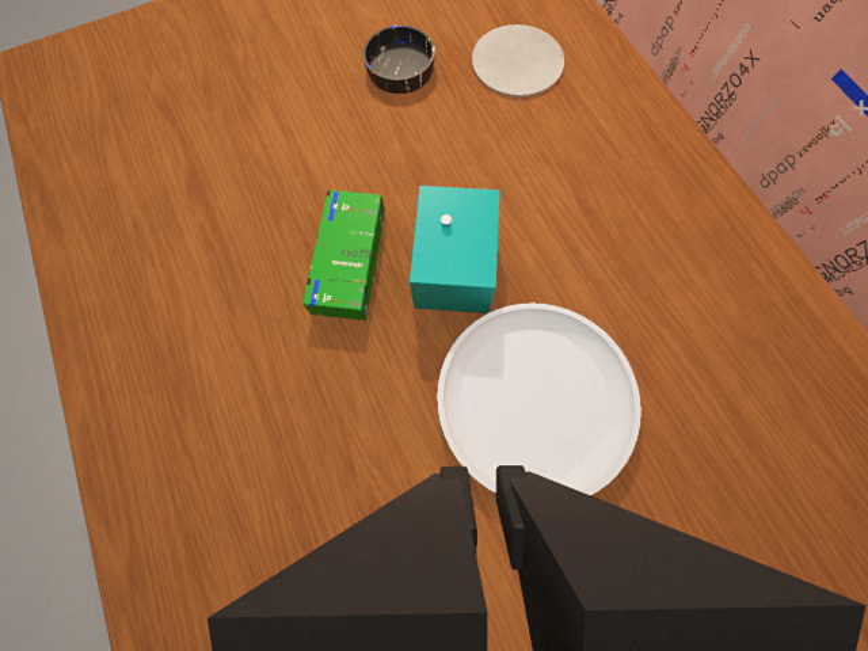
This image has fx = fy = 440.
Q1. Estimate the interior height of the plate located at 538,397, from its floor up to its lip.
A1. Approximately 13mm

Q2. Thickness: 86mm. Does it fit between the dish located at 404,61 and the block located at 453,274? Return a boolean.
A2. True

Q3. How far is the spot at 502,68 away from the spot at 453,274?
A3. Approximately 257mm

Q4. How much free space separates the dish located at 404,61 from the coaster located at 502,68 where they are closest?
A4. Approximately 38mm

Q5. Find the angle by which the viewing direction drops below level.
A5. Approximately 72 degrees

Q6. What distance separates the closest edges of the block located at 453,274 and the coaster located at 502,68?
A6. Approximately 145mm

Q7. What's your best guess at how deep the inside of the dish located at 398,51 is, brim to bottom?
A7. Approximately 15mm

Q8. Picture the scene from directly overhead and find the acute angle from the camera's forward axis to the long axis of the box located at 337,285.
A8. Approximately 10 degrees

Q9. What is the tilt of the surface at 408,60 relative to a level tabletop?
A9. Approximately 0 degrees

